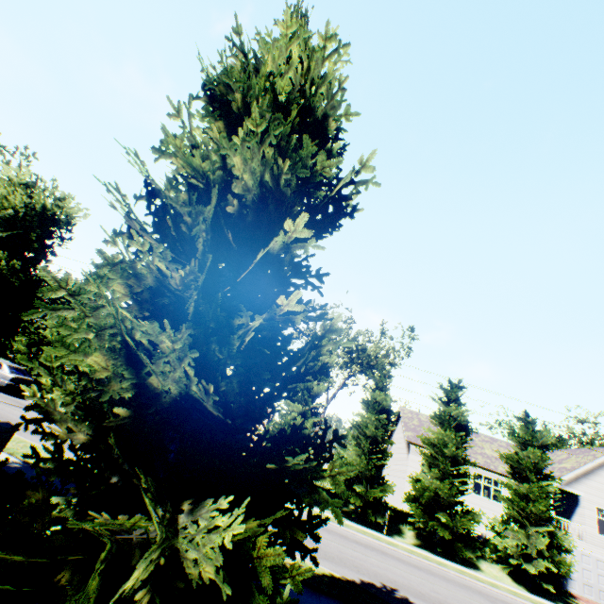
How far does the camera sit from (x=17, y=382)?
19.1m

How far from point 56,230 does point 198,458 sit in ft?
23.0

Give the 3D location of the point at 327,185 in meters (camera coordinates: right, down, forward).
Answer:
(0.47, -2.12, 5.50)

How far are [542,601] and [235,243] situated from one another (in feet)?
82.0

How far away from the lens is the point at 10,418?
12719mm

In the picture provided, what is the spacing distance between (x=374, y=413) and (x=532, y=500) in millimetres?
11345

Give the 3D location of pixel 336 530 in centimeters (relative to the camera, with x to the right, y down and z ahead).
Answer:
(172, 1142, 1507)

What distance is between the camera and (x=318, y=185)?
543 centimetres

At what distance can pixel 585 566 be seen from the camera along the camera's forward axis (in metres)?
22.8

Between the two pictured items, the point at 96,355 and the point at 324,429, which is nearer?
the point at 96,355

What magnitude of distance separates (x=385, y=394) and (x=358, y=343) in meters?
18.2

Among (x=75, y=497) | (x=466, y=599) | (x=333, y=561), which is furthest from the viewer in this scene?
(x=466, y=599)

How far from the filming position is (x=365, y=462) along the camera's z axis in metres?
20.9

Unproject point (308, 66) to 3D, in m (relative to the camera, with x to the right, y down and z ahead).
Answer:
(0.10, -3.74, 4.80)

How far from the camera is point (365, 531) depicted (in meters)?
17.3

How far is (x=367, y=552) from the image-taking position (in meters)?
12.9

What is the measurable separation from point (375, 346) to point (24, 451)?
3805 centimetres

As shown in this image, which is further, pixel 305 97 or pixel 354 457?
pixel 354 457

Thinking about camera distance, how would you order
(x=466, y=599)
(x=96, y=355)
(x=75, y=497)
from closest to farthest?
(x=96, y=355) → (x=75, y=497) → (x=466, y=599)

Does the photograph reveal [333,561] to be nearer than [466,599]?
Yes

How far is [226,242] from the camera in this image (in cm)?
438

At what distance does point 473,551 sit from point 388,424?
8.47 m

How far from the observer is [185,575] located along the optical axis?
10.3 ft
